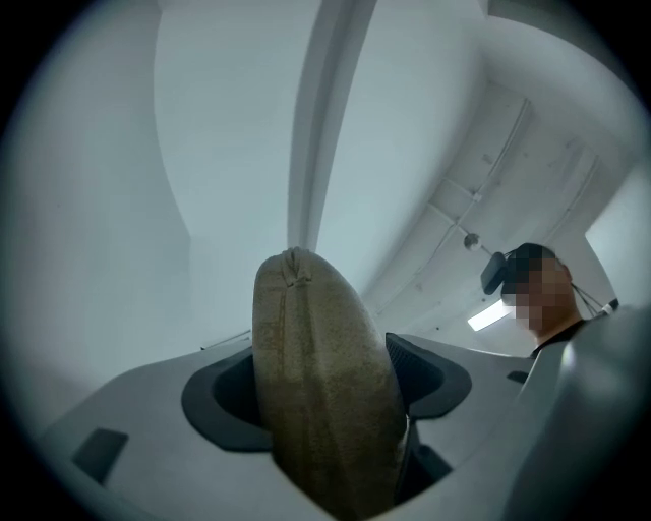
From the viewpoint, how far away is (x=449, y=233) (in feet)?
5.655

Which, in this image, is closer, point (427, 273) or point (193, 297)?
point (193, 297)

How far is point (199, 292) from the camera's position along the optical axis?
3.190ft

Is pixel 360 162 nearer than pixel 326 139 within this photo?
No

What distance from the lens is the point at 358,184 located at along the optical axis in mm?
899

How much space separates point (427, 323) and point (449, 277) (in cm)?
105.0

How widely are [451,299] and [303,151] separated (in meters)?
2.731

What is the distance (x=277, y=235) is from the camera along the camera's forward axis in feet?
3.388

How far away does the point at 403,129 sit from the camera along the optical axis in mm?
728

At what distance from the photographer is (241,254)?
974mm

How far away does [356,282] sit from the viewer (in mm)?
2313

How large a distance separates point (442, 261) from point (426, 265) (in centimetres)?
25.6

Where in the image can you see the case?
(304, 327)

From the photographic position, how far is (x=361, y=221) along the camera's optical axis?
1.218m

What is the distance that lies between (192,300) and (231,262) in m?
0.536

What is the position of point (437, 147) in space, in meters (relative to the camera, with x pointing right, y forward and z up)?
(0.921, 1.003, 0.985)

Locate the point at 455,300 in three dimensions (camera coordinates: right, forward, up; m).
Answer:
(1.937, 2.006, -0.644)

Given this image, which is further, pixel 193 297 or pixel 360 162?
pixel 193 297
